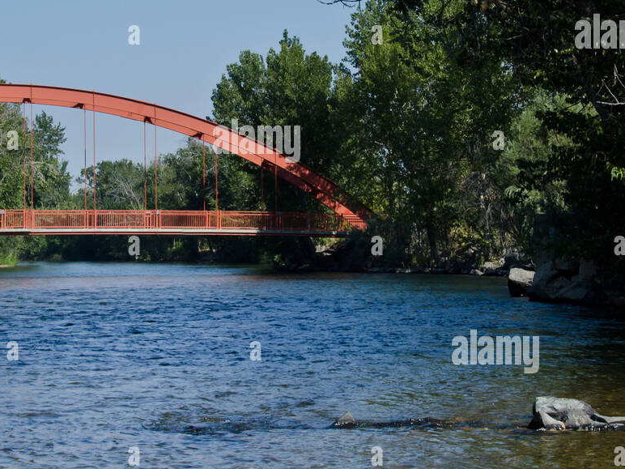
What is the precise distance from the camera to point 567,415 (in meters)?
11.6

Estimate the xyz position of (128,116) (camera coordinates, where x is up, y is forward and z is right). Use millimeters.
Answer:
(7431, 56964, -11588)

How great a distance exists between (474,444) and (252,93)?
6810cm

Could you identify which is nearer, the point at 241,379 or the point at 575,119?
the point at 241,379

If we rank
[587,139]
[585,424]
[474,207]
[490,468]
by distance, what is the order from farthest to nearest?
[474,207] → [587,139] → [585,424] → [490,468]

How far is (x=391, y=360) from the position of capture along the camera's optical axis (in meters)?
18.2

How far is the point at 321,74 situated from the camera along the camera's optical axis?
7342 centimetres

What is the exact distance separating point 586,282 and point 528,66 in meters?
14.1

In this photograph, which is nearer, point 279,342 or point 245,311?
point 279,342

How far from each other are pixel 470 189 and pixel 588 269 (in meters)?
28.0

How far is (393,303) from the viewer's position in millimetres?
32906

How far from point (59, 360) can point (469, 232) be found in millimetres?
44454

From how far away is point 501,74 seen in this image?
55.8m

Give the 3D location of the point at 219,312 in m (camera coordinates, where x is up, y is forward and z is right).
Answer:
(-2.57, 30.58, -3.08)

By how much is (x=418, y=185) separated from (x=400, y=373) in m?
42.8

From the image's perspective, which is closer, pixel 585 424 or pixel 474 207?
pixel 585 424

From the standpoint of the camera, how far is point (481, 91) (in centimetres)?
5555

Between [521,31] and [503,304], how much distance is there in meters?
15.3

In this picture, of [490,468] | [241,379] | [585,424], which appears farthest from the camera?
[241,379]

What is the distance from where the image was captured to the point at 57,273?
63007 mm

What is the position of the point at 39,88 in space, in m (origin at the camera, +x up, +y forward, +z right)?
(8.74, 53.96, -16.41)

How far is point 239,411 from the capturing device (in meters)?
13.2

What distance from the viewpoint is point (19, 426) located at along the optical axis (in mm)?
12031
